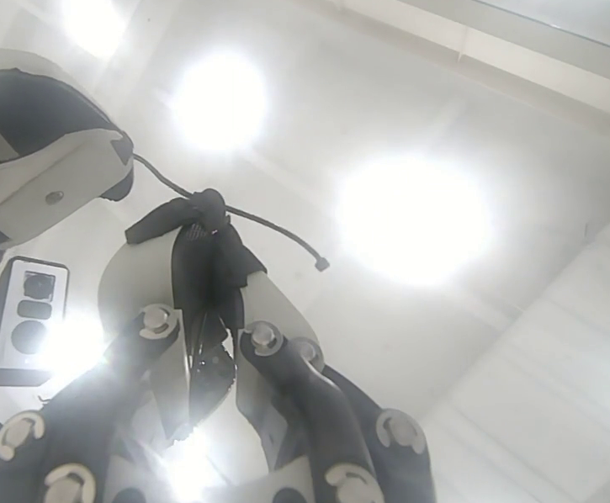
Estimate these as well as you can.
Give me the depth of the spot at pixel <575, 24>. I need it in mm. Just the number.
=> 3339
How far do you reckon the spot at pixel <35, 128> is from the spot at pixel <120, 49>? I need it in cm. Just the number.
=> 525.5
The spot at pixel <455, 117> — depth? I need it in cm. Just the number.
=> 405.2
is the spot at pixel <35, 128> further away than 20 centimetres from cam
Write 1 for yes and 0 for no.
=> 0
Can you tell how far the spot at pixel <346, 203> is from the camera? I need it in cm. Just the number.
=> 425.1
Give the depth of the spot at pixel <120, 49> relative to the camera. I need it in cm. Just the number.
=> 417.3
